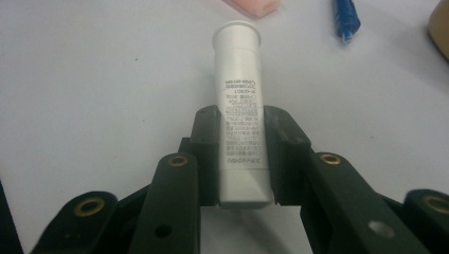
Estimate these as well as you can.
Picture this frame reflected across its horizontal center line. On which side of the blue pen near (x=345, y=14), right or left, does the white tube near (x=245, y=187) land? Answer: left
Suppose the white tube near (x=245, y=187) is rotated so it points at the blue pen near (x=345, y=14). Does it then point left or right in the camera's view? Answer: right
